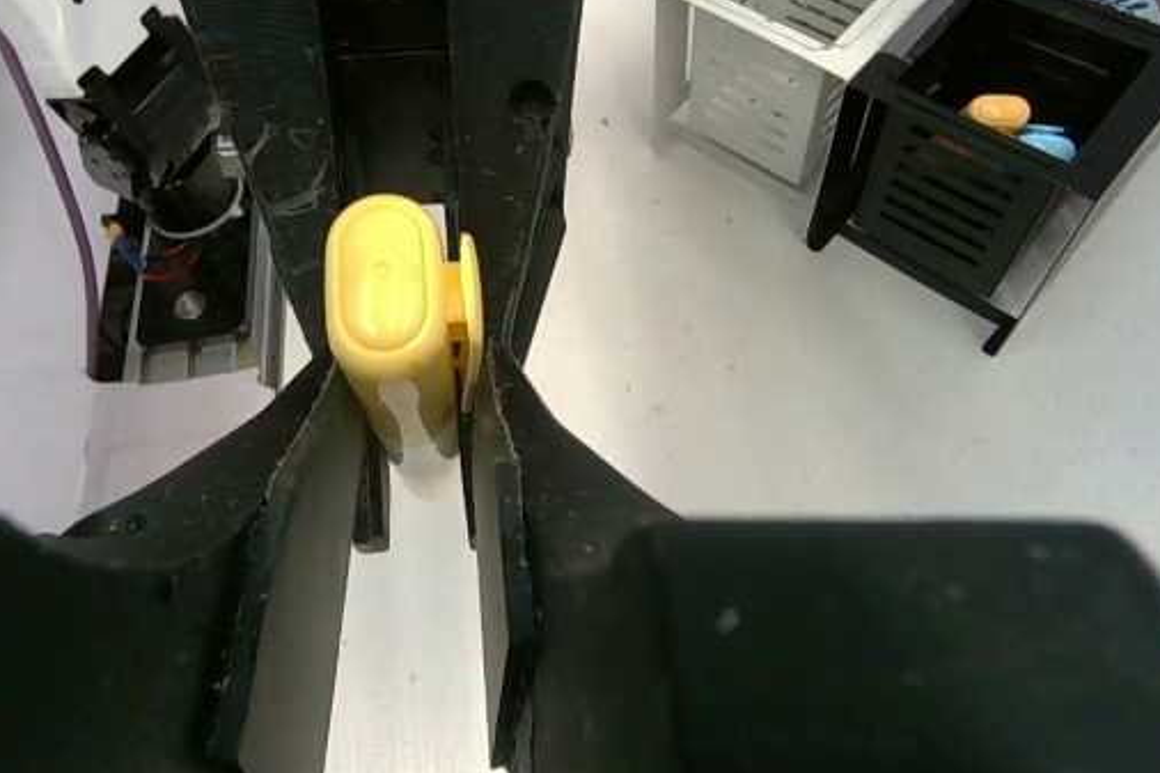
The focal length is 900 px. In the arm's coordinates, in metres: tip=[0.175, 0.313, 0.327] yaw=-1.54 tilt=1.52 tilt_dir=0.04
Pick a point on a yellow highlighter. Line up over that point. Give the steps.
Yellow highlighter: pixel (404, 308)
Where the gripper would land: (551, 708)
Error right in the image ≈ 0.007 m (as if seen from straight overhead; perspective puts the point's pixel left of the landing spot)
Error up in the image ≈ -0.018 m (as if seen from straight overhead; perspective puts the point's pixel above the landing spot)
Image right, in the arm's axes = (cos(yaw), sin(yaw)) = (cos(-1.54), sin(-1.54)) = (0.031, -1.000)
Image up, in the arm's axes = (-sin(yaw), cos(yaw)) = (1.000, 0.031)
Move = error right × image right + error up × image up = 0.007 × (0.031, -1.000) + (-0.018) × (1.000, 0.031) = (-0.018, -0.008) m
Target = tip + move = (0.175, 0.313) + (-0.018, -0.008) = (0.157, 0.305) m
Length of the move = √((-0.018)² + (-0.008)²) = 0.01970 m
Already lined up (within 0.02 m)? 0.01970 < 0.02, so yes
